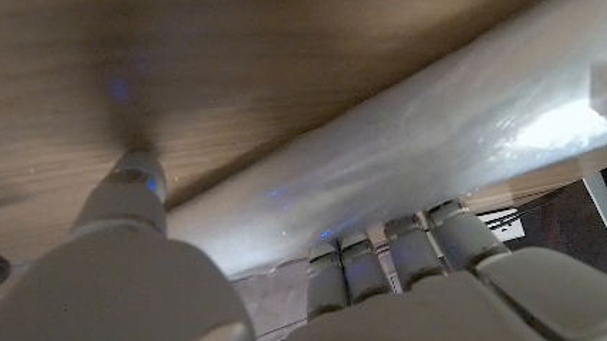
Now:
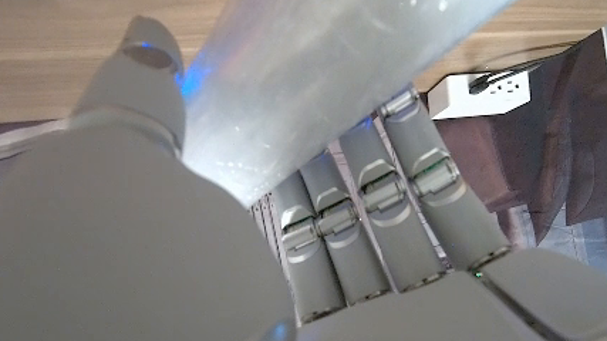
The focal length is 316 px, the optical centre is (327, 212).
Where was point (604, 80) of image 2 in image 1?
[586, 200]
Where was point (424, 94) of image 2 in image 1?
hidden
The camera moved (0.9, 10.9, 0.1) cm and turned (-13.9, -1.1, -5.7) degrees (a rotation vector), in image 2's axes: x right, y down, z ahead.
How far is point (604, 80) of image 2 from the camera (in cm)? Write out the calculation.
Match in image 1: (586, 200)
Lens distortion: small, but non-square pixels can throw off triangulation
Estimated depth ≈ 57.7 cm
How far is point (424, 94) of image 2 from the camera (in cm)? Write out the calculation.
Match in image 1: hidden, so can't triangulate
Estimated depth ≈ 55.3 cm
